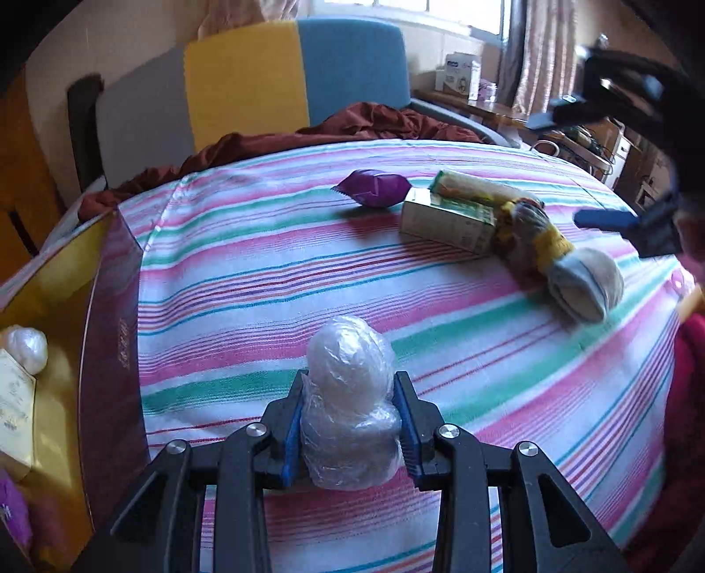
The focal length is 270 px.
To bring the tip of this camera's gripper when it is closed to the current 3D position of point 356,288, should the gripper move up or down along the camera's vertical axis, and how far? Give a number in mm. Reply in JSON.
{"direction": "up", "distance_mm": 47}

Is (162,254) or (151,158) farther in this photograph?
(151,158)

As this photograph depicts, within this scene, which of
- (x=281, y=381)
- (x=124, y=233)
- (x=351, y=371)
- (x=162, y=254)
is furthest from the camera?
(x=162, y=254)

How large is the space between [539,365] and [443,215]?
122 mm

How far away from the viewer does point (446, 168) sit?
0.301 meters

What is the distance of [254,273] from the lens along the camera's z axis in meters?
0.175

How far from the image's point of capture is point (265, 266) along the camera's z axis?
17.9 cm

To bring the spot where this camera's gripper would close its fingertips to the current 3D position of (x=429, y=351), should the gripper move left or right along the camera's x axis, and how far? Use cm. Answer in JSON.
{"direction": "right", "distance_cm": 4.2}

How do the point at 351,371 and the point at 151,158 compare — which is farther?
the point at 151,158

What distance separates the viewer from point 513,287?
170 mm

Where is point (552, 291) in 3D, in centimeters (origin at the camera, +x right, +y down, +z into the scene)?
(14.7, -1.3, 15.8)

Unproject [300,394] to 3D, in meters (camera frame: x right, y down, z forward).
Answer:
(-0.019, 0.033, 0.099)

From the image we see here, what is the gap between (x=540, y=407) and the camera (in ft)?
0.369

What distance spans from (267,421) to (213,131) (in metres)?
0.893

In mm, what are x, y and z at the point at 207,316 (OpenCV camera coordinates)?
(-89, 5, 151)

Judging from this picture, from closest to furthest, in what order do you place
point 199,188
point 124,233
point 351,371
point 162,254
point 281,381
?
point 351,371 → point 281,381 → point 124,233 → point 162,254 → point 199,188

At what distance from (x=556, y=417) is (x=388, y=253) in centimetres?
15.4

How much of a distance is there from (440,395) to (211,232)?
0.715 ft

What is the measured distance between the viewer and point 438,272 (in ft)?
0.580

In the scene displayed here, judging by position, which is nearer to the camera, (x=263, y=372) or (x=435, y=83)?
(x=263, y=372)

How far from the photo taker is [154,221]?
23.3 cm

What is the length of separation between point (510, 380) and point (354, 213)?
17.6cm

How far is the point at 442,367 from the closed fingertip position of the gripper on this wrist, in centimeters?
4.8

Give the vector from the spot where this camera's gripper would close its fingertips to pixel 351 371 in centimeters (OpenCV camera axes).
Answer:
(0.0, -1.4, -4.2)

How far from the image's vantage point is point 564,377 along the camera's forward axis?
0.122 m

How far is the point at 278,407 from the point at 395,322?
0.084 meters

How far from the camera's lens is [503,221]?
180 mm
